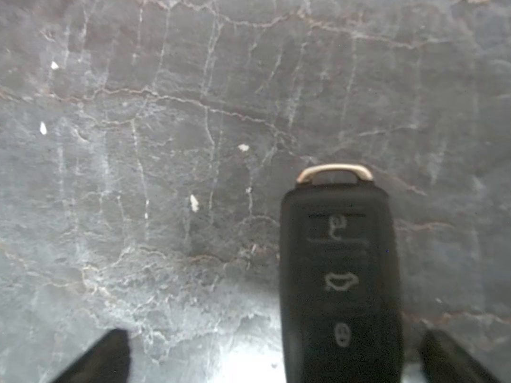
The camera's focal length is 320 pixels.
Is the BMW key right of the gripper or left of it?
Right.
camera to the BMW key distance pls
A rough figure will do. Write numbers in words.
Eighty-two millimetres.
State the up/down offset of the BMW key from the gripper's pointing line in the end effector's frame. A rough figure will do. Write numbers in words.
Nineteen millimetres up.
